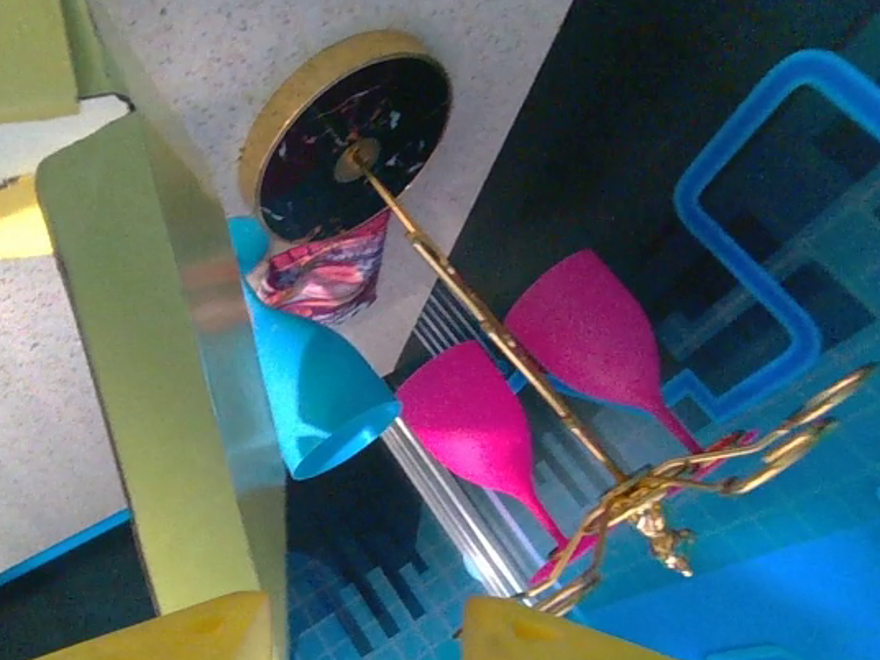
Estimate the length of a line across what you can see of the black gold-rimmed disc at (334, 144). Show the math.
Actual span ≈ 14.0 cm
Edge pixels: (262, 217), (426, 53)
Span in pixels = sqrt((426 - 262)^2 + (217 - 53)^2) = 232 px
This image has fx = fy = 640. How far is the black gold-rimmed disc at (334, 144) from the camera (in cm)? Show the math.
Distance = focal length * actual span / span in pixels = 640 * 14.0 / 232 = 38.6 cm
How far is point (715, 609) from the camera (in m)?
0.594
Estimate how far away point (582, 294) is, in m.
0.442
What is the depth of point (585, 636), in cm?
7.5
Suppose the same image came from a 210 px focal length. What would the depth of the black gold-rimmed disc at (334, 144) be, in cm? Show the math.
Distance = focal length * actual span / span in pixels = 210 * 14.0 / 232 = 12.7 cm
